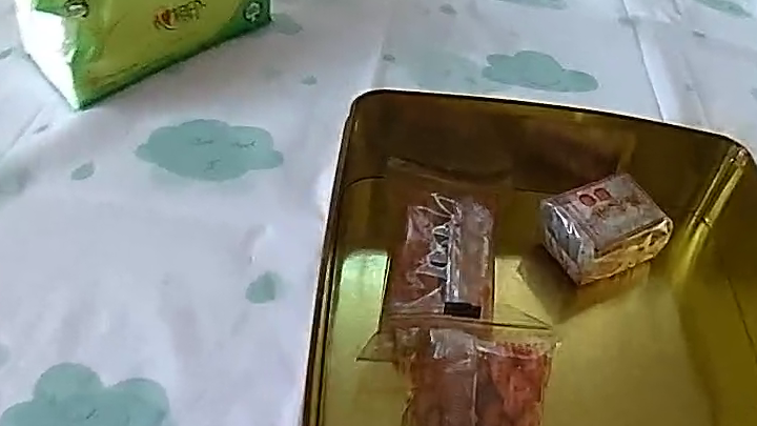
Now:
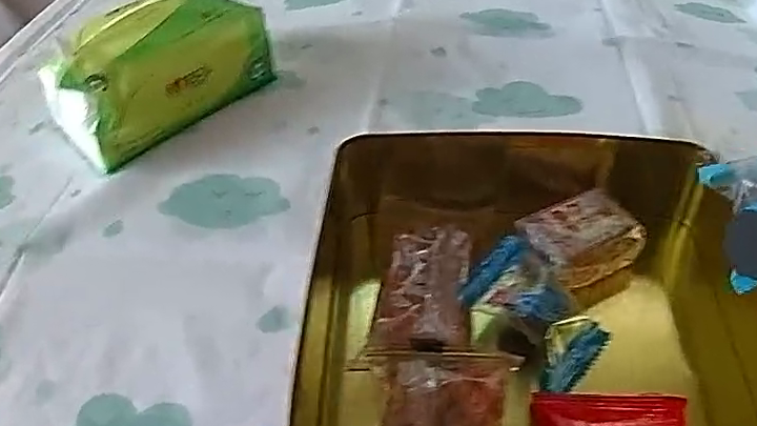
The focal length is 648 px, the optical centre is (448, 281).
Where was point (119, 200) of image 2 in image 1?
[91, 140]
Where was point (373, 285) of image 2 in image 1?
[381, 259]
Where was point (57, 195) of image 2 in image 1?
[21, 129]
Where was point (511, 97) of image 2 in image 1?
[523, 66]
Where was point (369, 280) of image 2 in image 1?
[375, 253]
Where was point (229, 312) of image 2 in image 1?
[213, 278]
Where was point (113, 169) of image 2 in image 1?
[86, 105]
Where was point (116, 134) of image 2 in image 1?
[93, 66]
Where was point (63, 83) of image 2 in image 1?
[40, 6]
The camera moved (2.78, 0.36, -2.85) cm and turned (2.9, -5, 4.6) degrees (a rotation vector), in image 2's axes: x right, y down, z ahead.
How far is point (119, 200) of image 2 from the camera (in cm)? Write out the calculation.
Same point in image 1: (91, 140)
Lens distortion: too large to triangulate
Estimated depth ≈ 32.9 cm
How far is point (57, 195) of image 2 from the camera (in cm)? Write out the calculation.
Same point in image 1: (21, 129)
Lens distortion: too large to triangulate
Estimated depth ≈ 33.3 cm
